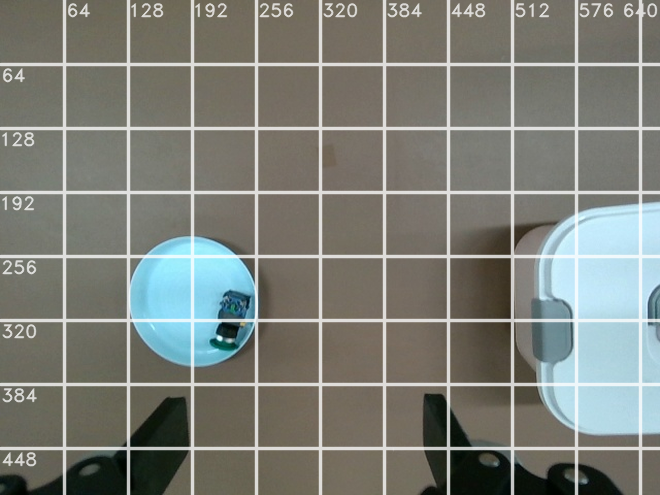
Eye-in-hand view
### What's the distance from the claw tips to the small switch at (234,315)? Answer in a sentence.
The gap from the gripper tips to the small switch at (234,315) is around 0.403 m.

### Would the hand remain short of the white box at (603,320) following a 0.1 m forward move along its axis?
Yes.

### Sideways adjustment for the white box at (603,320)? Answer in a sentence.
In the left-right direction, the white box at (603,320) is displaced from the claw by 0.281 m right.

